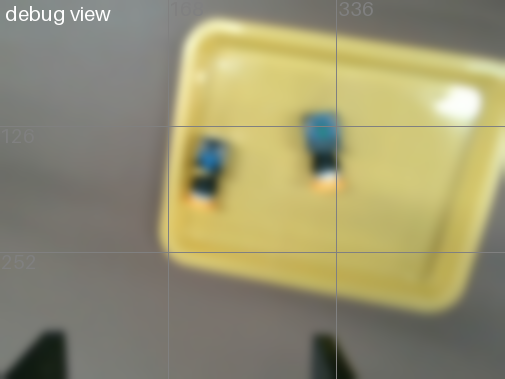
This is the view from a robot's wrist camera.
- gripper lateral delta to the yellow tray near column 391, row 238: Right 21 cm
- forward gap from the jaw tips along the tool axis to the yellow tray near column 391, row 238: 30 cm
